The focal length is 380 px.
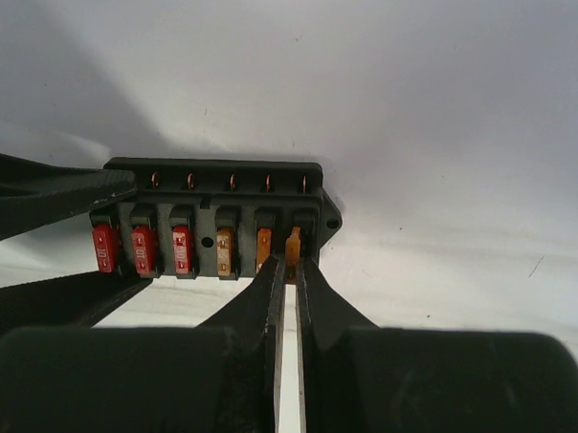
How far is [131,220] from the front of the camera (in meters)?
0.142

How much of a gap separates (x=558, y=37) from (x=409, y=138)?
0.067m

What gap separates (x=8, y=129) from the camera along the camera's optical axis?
163 millimetres

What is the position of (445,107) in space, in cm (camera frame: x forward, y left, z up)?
(15.5, -6.6, 4.6)

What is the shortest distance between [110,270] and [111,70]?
3.13 inches

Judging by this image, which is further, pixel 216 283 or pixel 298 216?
pixel 216 283

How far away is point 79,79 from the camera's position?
0.152 m

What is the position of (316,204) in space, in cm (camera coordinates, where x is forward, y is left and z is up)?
(14.6, -1.1, 0.5)

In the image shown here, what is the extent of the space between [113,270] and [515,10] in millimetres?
185

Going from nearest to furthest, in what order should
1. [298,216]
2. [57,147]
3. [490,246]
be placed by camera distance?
[298,216] < [57,147] < [490,246]

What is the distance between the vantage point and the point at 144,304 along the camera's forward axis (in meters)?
0.206

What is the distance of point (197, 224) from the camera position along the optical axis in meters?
0.147

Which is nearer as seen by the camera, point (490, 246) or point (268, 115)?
point (268, 115)

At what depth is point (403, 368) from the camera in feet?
0.103

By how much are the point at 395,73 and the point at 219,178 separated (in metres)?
0.082

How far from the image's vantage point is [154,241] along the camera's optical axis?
149 millimetres

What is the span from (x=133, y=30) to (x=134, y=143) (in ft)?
0.149

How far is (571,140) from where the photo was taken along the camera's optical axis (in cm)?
16.2

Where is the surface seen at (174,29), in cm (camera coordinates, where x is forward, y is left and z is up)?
(14.3, 4.3, 7.1)

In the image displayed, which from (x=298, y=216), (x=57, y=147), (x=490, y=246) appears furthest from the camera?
(x=490, y=246)

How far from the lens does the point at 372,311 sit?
207 mm

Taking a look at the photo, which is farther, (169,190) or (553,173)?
(553,173)

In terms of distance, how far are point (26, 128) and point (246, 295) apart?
0.438ft
